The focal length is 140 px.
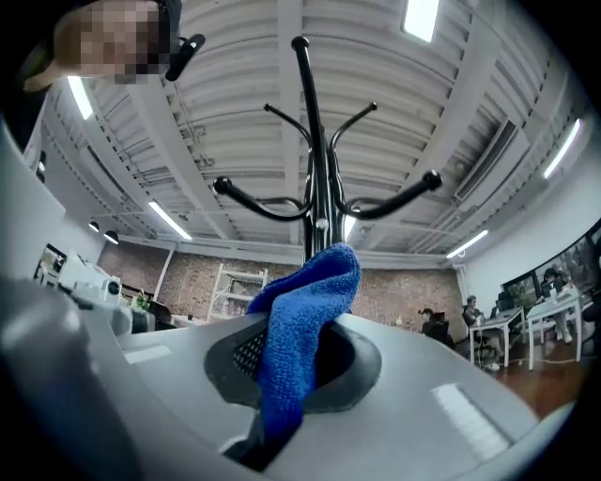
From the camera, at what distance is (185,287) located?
301.5 centimetres

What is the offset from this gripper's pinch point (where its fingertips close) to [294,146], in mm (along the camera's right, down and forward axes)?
(-37, -1019, 1247)

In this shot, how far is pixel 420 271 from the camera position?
10.771ft

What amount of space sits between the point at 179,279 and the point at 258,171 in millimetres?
3564

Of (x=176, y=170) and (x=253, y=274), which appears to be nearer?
(x=176, y=170)

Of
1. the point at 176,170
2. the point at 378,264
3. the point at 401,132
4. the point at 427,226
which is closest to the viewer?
the point at 401,132

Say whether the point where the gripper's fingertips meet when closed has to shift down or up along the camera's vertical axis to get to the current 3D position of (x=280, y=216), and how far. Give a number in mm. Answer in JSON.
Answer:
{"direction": "up", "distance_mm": 75}

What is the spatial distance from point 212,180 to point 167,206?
5.863 feet

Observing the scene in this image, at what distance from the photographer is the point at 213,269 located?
3322mm

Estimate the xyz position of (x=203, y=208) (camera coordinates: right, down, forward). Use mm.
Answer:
(-1654, -506, 2173)

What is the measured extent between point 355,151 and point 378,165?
0.416 meters

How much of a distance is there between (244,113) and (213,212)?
5.565ft

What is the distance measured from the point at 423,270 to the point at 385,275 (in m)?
1.369

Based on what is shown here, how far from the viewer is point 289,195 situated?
2005 mm

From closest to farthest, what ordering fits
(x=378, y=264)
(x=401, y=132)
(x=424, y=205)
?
1. (x=401, y=132)
2. (x=424, y=205)
3. (x=378, y=264)

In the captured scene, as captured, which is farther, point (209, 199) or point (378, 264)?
point (378, 264)

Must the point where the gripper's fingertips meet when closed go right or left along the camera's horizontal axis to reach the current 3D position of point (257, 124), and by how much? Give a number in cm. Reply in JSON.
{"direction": "left", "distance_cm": 46.7}

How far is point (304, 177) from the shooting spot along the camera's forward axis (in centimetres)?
199.8

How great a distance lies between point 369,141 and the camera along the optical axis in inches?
55.46

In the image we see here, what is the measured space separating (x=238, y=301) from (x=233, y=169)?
2516 millimetres

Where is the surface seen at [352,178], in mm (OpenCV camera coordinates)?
(792, -870, 1923)

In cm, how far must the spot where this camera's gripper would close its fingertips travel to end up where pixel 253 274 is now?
275.1

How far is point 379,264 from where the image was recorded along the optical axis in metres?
3.355

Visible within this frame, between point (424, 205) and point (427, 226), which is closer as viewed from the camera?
point (424, 205)

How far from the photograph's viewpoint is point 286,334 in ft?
0.210

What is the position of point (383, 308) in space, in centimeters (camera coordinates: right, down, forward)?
(202.5, 170.3, 288.1)

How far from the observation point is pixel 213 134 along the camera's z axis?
1439mm
